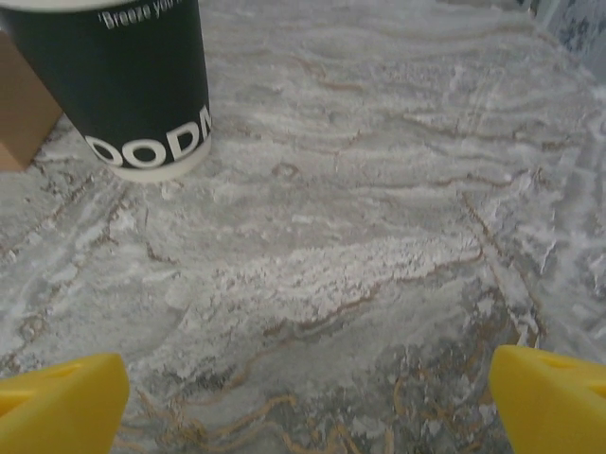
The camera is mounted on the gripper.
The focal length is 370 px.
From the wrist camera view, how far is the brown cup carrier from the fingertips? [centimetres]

21.6 cm

